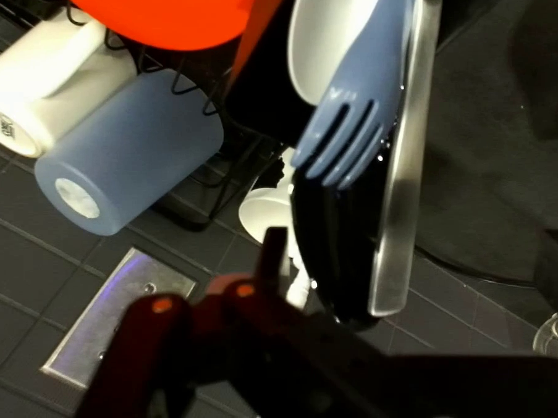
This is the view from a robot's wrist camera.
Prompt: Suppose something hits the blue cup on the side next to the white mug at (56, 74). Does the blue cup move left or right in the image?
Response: Right.

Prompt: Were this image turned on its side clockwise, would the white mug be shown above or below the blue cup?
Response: Above.

